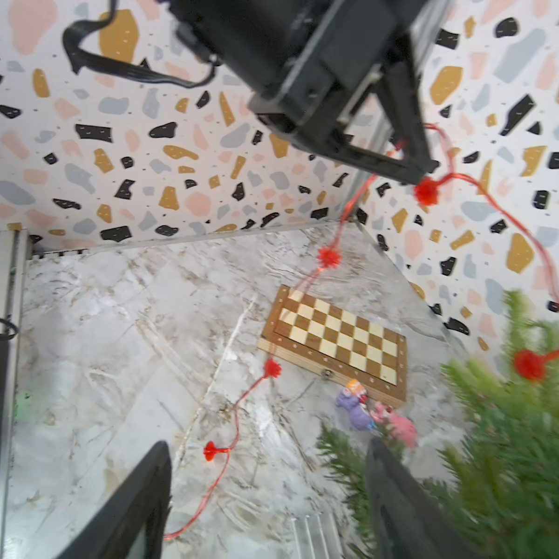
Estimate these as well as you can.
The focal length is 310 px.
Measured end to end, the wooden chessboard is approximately 23.8 centimeters.
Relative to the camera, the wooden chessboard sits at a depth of 51.6 centimeters.
